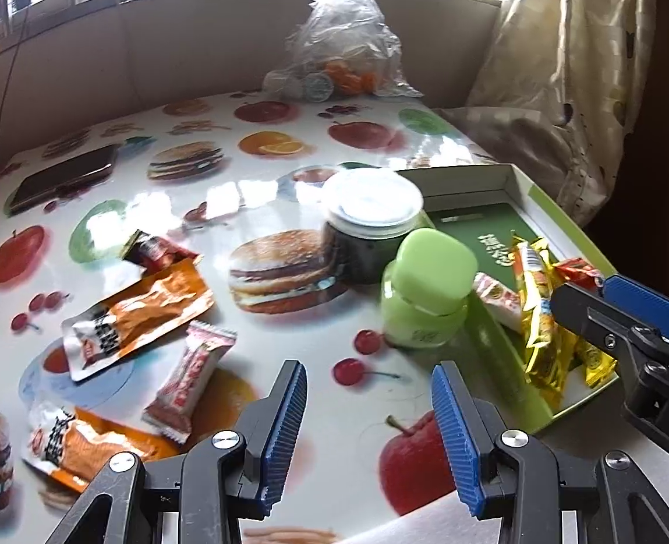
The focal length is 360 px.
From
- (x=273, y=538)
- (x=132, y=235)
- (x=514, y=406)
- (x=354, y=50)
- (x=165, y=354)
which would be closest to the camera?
(x=273, y=538)

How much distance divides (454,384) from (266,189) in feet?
0.939

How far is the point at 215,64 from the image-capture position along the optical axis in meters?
0.516

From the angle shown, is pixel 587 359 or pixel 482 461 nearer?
pixel 482 461

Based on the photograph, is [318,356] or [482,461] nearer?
[482,461]

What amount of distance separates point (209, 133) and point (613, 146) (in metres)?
0.722

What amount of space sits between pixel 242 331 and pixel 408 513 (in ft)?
0.502

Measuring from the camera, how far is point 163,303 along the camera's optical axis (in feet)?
0.773

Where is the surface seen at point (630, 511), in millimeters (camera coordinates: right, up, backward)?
(61, -51, -42)

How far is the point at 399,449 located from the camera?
18.3 centimetres

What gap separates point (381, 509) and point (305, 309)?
14.0cm

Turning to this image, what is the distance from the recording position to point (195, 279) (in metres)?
0.252

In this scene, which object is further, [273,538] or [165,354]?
[165,354]

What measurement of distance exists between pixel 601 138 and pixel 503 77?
254 mm

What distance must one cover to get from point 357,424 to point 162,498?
5.70 inches

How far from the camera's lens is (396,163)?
0.388m

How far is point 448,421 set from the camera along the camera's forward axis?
3.60 inches

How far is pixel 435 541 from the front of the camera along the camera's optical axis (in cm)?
14.2

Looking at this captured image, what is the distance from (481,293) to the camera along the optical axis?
0.795 feet

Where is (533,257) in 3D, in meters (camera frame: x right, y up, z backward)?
(0.143, 0.011, -0.230)

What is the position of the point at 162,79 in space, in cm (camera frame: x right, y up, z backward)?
(-29.8, 32.5, -49.5)

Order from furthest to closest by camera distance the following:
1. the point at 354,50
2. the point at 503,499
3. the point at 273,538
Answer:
the point at 354,50, the point at 273,538, the point at 503,499

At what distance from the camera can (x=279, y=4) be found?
0.483 m
